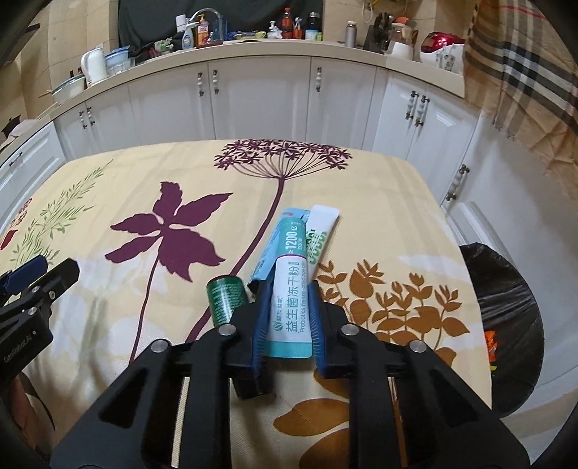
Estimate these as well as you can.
depth to the floral tablecloth at (361, 188):
221 mm.
the blue sachet at (275, 249) vs the small green bottle at (225, 298) closest:
The small green bottle.
the spot at (458, 267) depth:
151 mm.
depth of the spot at (245, 66):
722 mm.
depth at the spot at (242, 402):
92 mm.
camera-to-spot at (340, 73) distance:
759 mm.
